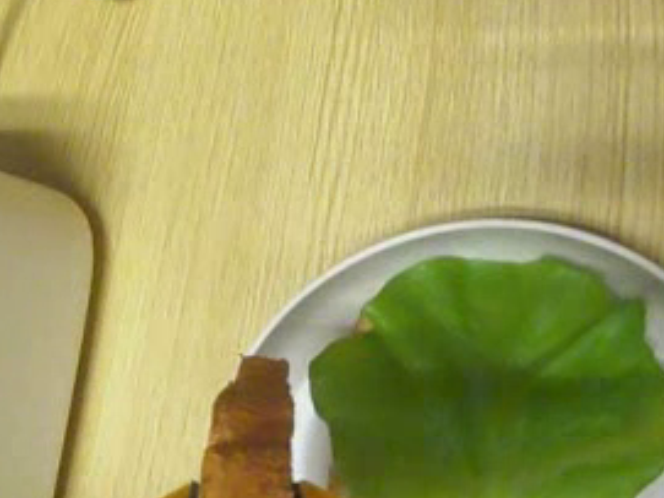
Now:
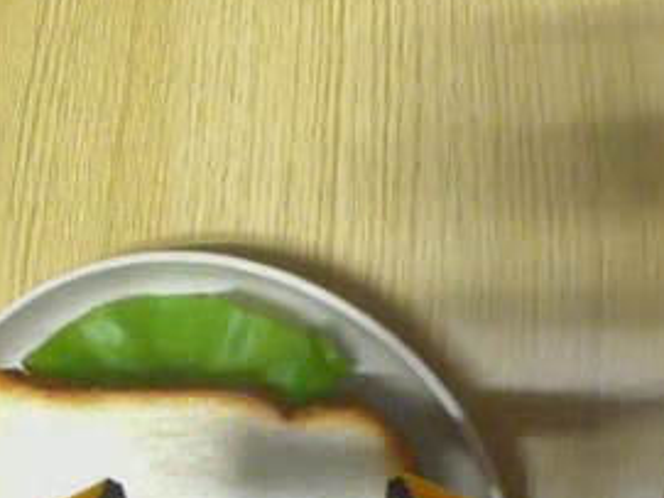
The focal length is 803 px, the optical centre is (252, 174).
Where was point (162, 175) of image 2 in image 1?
[468, 153]
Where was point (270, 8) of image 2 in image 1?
[566, 19]
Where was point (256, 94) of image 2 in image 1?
[556, 92]
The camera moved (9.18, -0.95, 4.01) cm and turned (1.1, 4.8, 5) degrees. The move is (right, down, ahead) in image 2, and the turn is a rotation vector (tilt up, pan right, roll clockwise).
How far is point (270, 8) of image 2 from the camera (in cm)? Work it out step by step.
In image 1: (566, 19)
Lens distortion: too large to triangulate
Estimated depth: about 28.4 cm
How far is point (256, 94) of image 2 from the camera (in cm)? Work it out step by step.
In image 1: (556, 92)
Lens distortion: too large to triangulate
Estimated depth: about 27.6 cm
